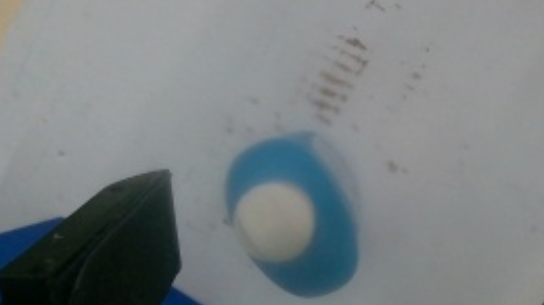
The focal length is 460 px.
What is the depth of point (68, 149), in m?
0.389
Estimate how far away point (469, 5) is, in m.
0.357
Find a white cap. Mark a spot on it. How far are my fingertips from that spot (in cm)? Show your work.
Where the fingertips would meet: at (367, 189), depth ≈ 11.4 cm
White cap: at (275, 216), depth ≈ 18.1 cm
Ahead = object depth - fingertip depth = 18.1 - 11.4 = 6.7 cm
Right of the fingertips ≈ -3.1 cm
Down from the fingertips ≈ 1.5 cm
Distance = √(ahead² + right² + down²) = √(6.7² + (-3.1)² + 1.5²) = 7.5 cm
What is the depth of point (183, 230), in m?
0.385
